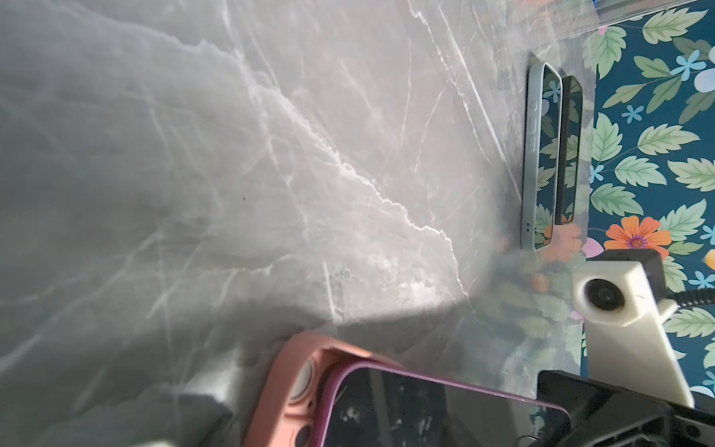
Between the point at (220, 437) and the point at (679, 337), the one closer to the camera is the point at (220, 437).
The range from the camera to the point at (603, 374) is 0.22m.
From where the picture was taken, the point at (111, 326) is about 0.07m away.
